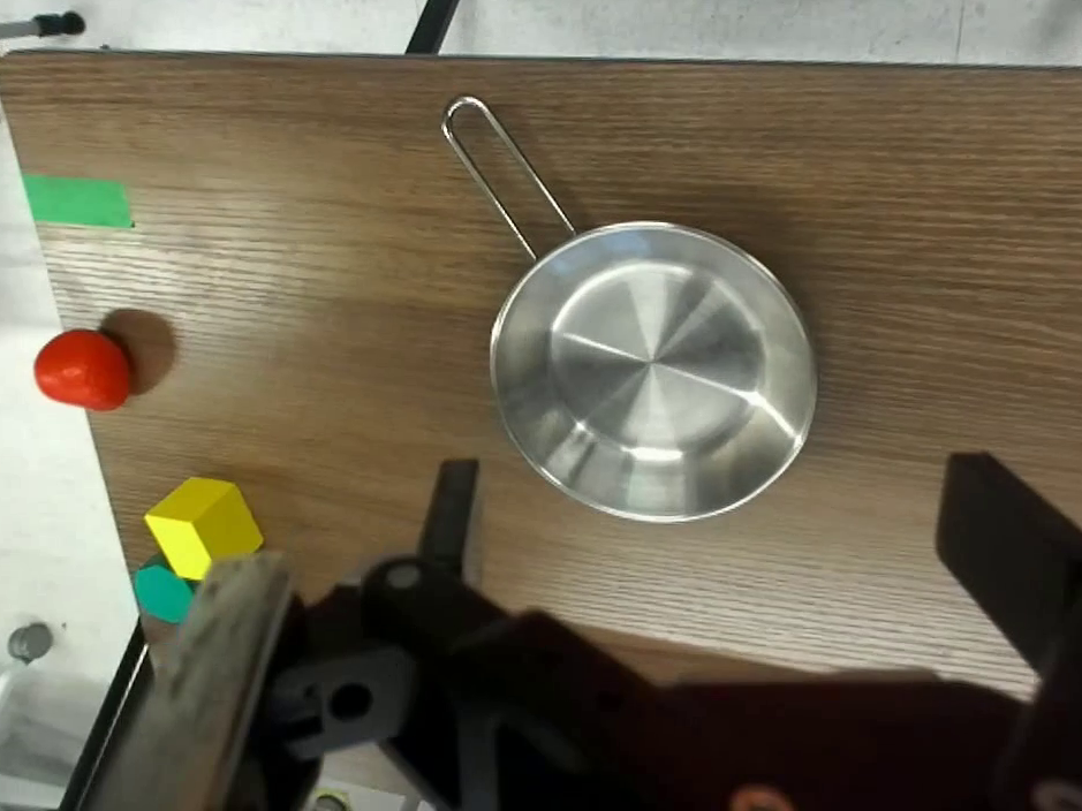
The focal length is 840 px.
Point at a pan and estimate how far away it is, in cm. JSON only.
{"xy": [652, 354], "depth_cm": 36.8}
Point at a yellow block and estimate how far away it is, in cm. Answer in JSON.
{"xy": [202, 524], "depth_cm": 43.9}
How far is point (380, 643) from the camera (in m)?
0.109
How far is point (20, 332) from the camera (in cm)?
133.7
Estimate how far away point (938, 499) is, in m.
0.362
